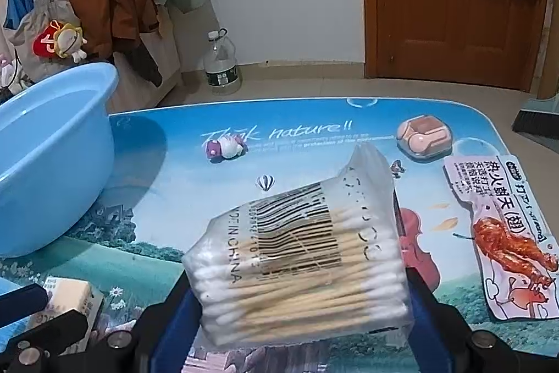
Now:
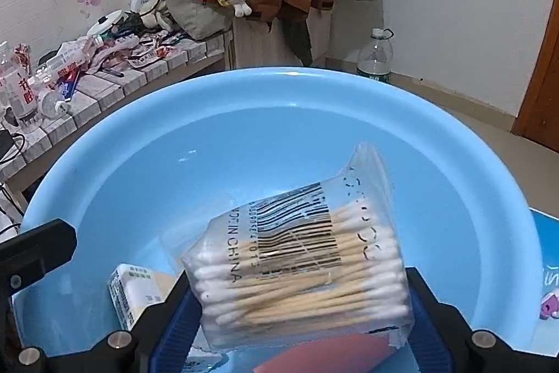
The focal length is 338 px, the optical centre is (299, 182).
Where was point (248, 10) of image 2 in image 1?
[83, 54]
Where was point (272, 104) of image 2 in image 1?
[40, 103]
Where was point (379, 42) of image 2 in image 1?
[217, 43]
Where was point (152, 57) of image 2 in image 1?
hidden
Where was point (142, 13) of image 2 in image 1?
[9, 85]
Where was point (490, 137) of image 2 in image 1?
[343, 88]
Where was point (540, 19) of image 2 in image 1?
out of view
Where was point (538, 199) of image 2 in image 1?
hidden
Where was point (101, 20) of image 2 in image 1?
out of view
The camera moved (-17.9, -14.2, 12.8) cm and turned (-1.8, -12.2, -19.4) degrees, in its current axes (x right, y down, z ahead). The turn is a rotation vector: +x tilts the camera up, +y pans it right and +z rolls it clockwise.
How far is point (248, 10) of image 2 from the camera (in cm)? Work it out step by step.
In image 1: (83, 54)
Lens distortion: too large to triangulate
Depth: about 81.7 cm
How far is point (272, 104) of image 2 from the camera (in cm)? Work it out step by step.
In image 1: (40, 103)
Lens distortion: too large to triangulate
Depth: about 24.8 cm
